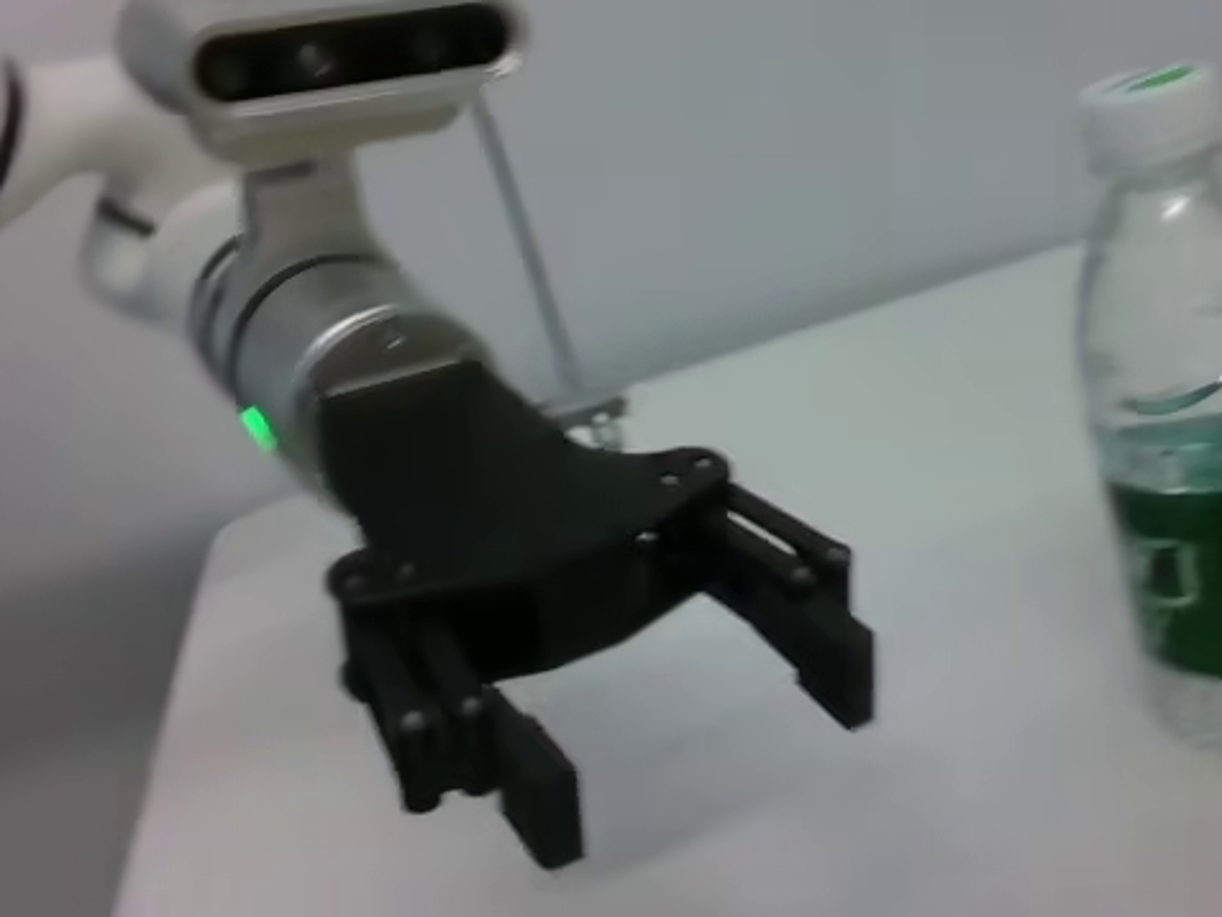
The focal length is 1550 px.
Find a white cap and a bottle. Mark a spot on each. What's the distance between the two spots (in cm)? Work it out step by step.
White cap: at (1151, 116), depth ≈ 35.1 cm
Bottle: at (1202, 357), depth ≈ 36.5 cm
Offset across the image ≈ 5.7 cm
Depth offset = 36.5 − 35.1 = 1.4 cm
Straight-line distance = √(offset across the image² + depth offset²) = √(5.7² + 1.4²) = 5.9 cm
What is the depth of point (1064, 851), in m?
0.38
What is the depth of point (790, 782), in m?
0.44
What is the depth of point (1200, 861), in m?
0.37
